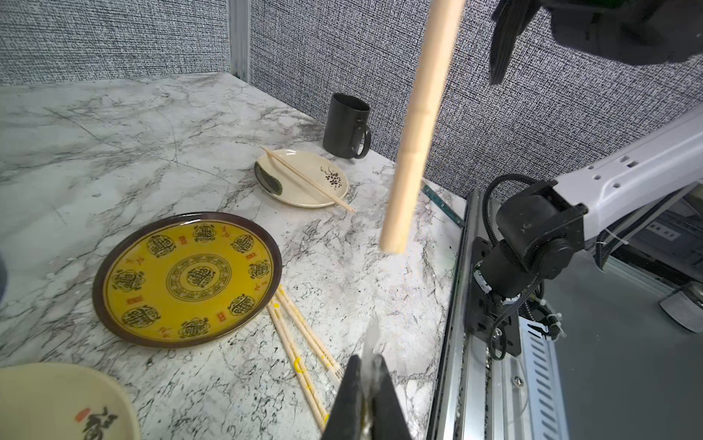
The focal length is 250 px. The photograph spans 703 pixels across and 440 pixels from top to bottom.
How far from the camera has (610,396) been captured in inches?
11.32

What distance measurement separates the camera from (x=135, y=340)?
19.0 centimetres

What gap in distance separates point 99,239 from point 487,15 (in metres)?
0.66

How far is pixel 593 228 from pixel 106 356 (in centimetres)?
45.7

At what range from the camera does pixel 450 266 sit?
37.7cm

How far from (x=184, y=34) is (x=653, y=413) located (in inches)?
39.45

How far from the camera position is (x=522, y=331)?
0.32 m

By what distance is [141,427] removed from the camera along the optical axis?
16.9cm

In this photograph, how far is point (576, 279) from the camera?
450 mm

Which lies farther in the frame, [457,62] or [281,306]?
[457,62]

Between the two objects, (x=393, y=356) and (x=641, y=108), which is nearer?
(x=393, y=356)

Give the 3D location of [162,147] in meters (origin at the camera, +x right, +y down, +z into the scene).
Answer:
(-0.274, -0.098, 0.378)

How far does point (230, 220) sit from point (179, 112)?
291 millimetres

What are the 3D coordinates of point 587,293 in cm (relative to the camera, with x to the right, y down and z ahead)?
(42.1, 12.2, 42.7)

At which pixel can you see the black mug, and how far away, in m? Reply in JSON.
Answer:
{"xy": [345, 126], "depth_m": 0.485}

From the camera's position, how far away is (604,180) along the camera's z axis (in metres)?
0.26

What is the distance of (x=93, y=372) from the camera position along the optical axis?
0.17 metres

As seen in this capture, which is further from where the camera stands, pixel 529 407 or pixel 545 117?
pixel 545 117
